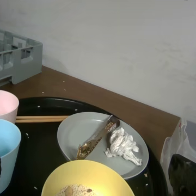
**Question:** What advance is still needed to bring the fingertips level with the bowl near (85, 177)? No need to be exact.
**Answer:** In the pointing direction, the distance still to close between the jaws and the bowl near (85, 177) is 12 centimetres.

